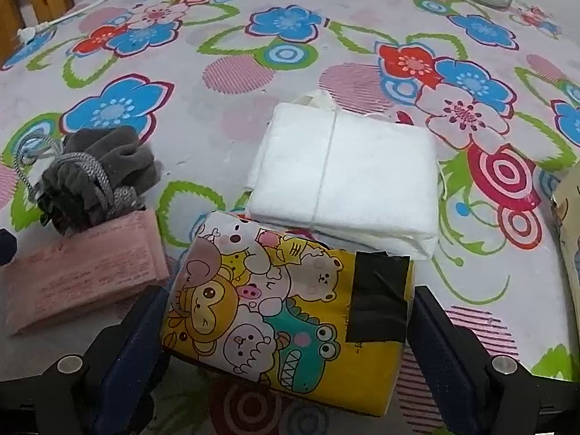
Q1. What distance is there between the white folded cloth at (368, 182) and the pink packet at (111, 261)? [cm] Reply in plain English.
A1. Straight line: 11.8 cm.

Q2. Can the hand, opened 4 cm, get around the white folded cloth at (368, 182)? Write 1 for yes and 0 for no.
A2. 0

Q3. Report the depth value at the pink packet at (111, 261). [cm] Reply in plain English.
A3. It's roughly 14.4 cm from the lens.

